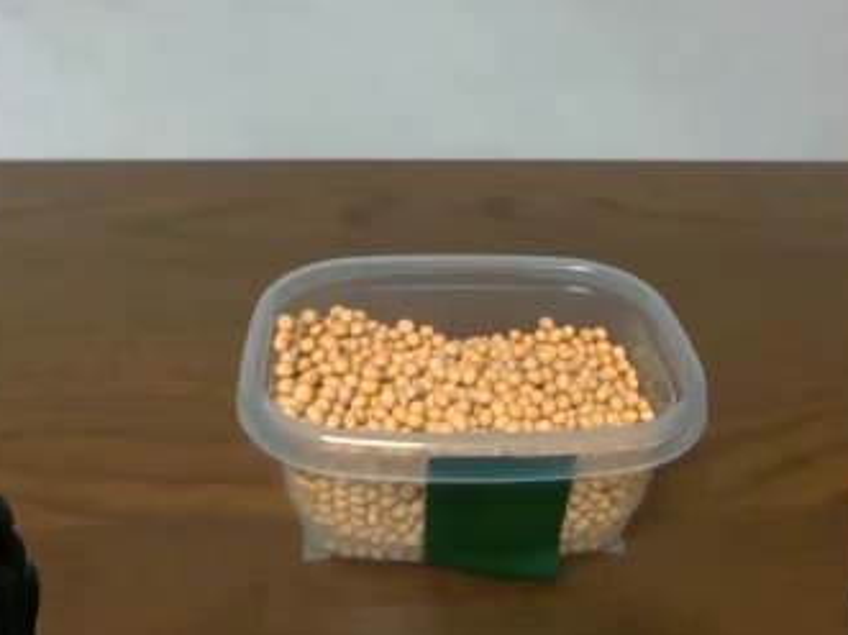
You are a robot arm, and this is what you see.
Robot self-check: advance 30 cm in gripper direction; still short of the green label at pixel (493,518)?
no
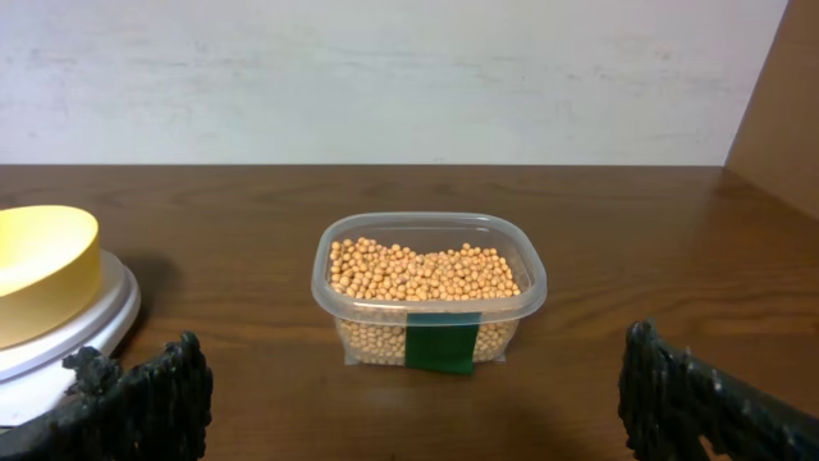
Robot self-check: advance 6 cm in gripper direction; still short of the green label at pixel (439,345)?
yes
